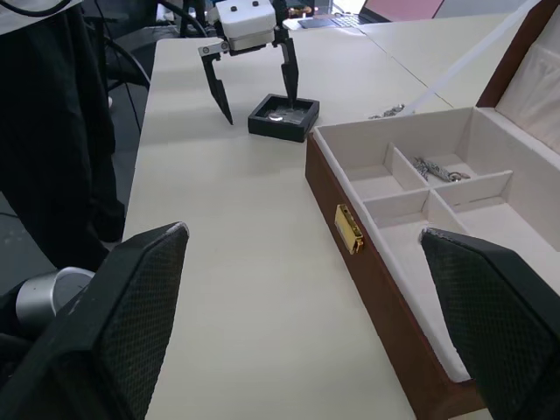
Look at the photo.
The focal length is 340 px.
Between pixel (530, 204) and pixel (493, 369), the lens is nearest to pixel (493, 369).
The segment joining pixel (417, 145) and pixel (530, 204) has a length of 10.7 cm.
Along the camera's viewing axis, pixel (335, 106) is 44.6 cm out.
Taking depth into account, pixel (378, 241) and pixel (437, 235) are 11.7 cm apart.
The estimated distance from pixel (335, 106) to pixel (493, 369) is 41.3 cm.
